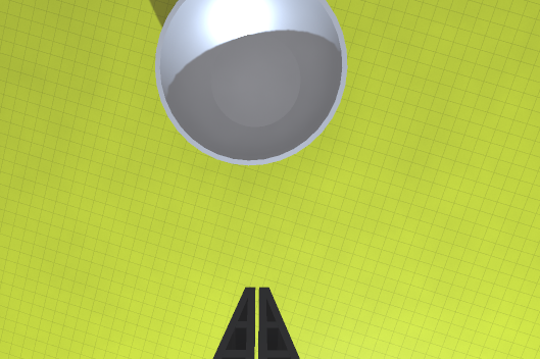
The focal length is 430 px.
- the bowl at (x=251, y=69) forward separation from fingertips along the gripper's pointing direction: 20.7 cm
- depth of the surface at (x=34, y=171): 31.2 cm
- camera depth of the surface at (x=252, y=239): 30.7 cm
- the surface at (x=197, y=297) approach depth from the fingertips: 12.6 cm
